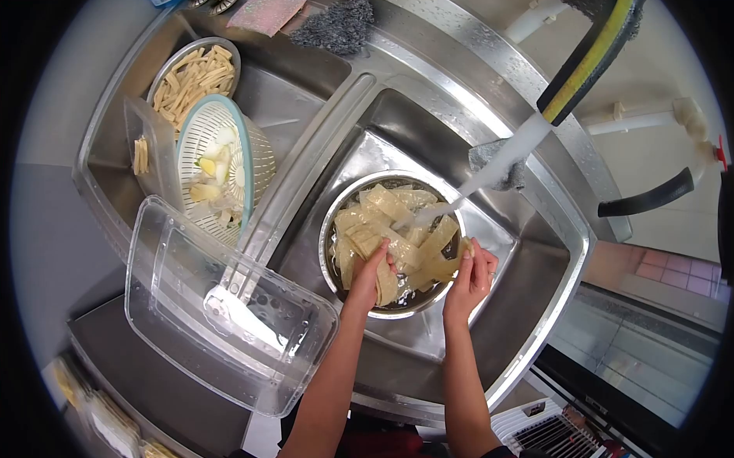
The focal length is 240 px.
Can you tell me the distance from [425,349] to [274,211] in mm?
505

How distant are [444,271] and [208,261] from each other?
42.2cm

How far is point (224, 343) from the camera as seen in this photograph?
0.948 ft

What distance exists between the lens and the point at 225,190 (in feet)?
1.43

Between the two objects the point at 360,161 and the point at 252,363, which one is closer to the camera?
the point at 252,363

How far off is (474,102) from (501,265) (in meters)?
0.47

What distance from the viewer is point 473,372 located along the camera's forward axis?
0.29m

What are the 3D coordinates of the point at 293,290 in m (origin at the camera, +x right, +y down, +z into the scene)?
(-0.082, 0.069, 0.251)

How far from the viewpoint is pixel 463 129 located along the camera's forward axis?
0.31 m

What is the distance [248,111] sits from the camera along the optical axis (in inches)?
18.09

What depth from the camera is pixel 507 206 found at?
0.54m

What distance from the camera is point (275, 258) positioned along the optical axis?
47.0cm

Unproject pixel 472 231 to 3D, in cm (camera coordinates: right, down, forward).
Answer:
(25.9, 0.6, 54.6)

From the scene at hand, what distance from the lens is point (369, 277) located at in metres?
0.38

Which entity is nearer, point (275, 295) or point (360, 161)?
point (275, 295)

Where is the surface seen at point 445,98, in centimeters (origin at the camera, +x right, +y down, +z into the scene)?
(11.6, -19.4, 30.2)

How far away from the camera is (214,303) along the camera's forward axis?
283mm

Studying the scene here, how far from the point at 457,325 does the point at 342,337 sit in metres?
0.17

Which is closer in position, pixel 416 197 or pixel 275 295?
pixel 275 295

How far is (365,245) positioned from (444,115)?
9.63 inches

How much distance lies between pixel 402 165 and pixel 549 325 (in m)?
0.48
